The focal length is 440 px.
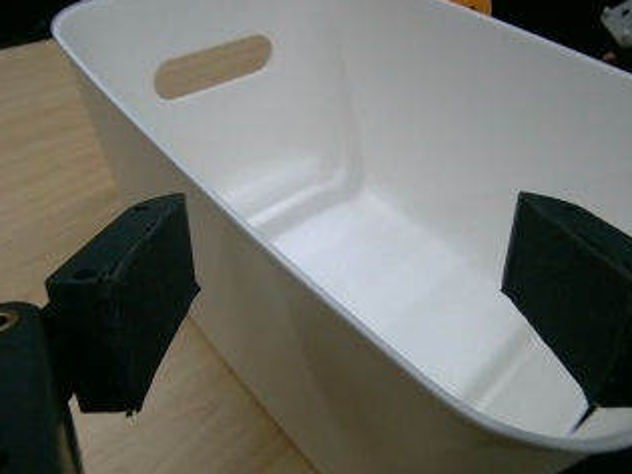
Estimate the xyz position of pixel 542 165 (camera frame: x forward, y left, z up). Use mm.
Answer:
(249, -132, 41)

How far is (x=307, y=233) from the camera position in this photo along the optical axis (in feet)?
1.000

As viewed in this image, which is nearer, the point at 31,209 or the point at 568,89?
the point at 568,89

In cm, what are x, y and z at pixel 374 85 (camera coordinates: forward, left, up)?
(31.3, -4.2, 10.9)

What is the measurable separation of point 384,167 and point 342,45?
95mm

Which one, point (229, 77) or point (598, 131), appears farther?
point (229, 77)

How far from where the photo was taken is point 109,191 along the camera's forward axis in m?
0.333

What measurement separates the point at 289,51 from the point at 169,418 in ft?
0.818

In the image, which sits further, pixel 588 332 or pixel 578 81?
pixel 578 81

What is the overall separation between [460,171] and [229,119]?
16.2 cm

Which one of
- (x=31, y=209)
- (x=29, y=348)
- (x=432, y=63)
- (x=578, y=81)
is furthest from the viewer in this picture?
(x=31, y=209)

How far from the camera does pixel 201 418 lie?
0.736 feet

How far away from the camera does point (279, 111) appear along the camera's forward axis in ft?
1.059

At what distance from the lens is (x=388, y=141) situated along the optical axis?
31.8cm

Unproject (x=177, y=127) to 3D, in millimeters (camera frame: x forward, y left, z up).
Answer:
(285, 90, 71)

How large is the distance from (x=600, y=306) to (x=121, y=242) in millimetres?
87

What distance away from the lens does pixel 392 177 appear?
322mm

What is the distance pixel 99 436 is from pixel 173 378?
0.043 meters

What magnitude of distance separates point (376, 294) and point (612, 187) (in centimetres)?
14.3

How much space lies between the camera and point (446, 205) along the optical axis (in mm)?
299

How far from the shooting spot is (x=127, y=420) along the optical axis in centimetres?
22.2

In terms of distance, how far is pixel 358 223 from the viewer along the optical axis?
312mm

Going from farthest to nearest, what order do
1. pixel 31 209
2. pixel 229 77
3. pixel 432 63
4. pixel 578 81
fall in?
1. pixel 229 77
2. pixel 31 209
3. pixel 432 63
4. pixel 578 81
